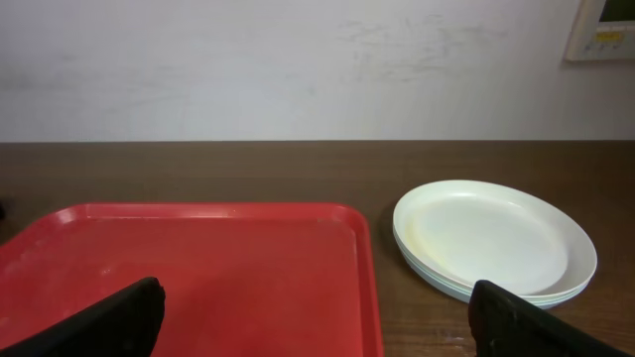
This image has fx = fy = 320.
How much does the wrist need to advance for the fingertips to be even with the red tray @ column 261, row 266? Answer: Around 19.6 cm
Would lining up on the red tray @ column 261, row 266 mean heading right? (yes/no) Answer: No
